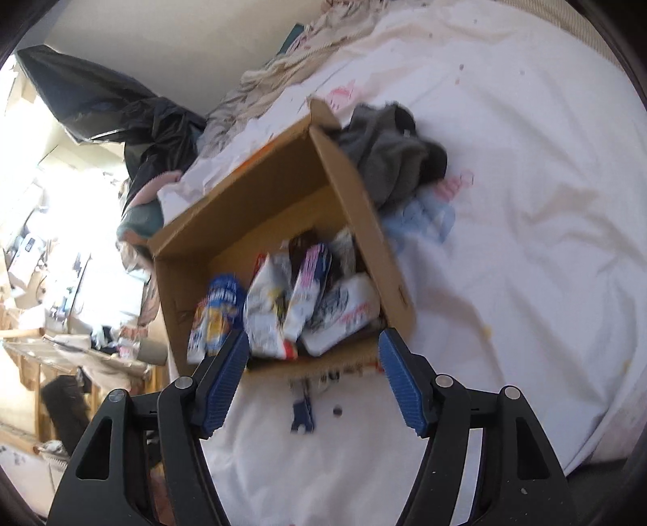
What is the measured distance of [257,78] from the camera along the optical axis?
2.882 ft

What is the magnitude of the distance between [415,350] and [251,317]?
6.33 inches

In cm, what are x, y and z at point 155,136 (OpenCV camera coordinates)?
(-61.6, -51.6, 72.3)

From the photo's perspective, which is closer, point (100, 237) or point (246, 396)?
point (246, 396)

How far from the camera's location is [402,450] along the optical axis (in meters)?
0.17

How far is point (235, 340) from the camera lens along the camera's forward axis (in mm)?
103

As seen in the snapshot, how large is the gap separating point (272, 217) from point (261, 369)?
0.626ft

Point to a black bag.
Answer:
[121,109]

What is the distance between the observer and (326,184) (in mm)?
282

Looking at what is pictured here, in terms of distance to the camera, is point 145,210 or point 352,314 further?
point 145,210

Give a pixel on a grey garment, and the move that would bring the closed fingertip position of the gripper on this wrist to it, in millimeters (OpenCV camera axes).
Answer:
[388,158], offset (82, -159, 119)

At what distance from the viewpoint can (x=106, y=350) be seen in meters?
1.56

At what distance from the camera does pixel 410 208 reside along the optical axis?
0.896 feet

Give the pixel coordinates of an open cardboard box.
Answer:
[384, 251]

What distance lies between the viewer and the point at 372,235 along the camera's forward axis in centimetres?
19.4

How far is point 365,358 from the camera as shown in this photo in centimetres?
16.0

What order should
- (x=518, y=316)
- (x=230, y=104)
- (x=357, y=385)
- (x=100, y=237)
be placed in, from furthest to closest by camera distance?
(x=100, y=237)
(x=230, y=104)
(x=357, y=385)
(x=518, y=316)

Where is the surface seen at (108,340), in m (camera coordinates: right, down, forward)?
(-1.897, 0.653, 1.649)

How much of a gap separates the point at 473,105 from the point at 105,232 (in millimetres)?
3289

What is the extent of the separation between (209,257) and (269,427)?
27.0 centimetres
